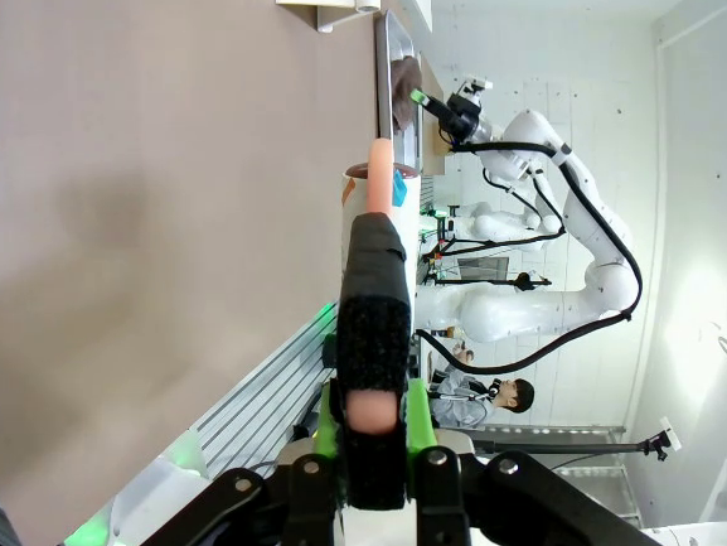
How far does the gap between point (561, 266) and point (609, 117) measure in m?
1.530

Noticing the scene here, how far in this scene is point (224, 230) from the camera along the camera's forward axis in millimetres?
353

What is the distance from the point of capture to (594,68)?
12.083 ft

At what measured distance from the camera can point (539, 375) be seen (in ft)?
14.348

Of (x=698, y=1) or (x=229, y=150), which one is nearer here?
(x=229, y=150)

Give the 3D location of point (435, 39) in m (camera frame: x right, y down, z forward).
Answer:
(0.690, -2.303, 4.057)

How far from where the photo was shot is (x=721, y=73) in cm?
236.3

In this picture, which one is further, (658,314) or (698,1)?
(658,314)

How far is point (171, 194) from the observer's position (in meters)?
0.285

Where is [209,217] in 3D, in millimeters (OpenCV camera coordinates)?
(-117, -43, 331)

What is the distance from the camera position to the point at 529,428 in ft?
14.702

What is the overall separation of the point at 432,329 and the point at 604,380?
3.924 meters

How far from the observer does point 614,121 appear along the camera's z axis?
147.21 inches

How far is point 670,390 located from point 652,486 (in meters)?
0.868

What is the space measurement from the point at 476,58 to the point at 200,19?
4325 mm

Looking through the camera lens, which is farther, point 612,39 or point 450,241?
point 612,39

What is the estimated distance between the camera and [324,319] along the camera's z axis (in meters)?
1.010

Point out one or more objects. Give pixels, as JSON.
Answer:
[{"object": "slim pinkish rod", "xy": [378, 178]}]
